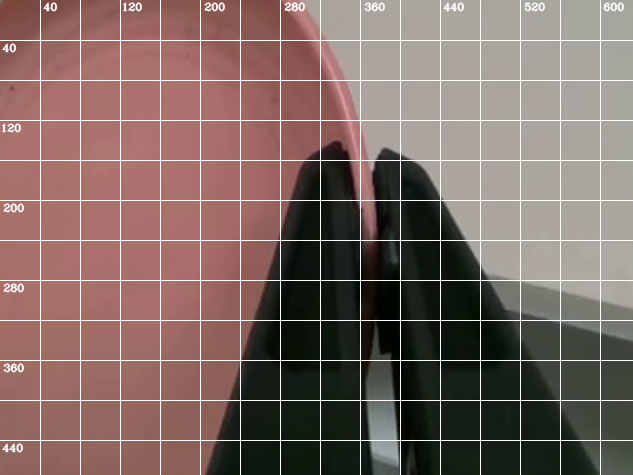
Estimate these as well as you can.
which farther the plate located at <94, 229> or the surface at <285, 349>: The plate located at <94, 229>.
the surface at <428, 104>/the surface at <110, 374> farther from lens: The surface at <428, 104>.
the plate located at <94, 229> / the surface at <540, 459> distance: 5.0 inches.
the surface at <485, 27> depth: 18.4 inches.
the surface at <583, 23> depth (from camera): 18.1 inches.
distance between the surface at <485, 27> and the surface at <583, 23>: 2.7 inches.
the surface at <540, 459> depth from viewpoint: 2.8 inches.
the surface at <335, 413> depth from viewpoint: 2.9 inches.
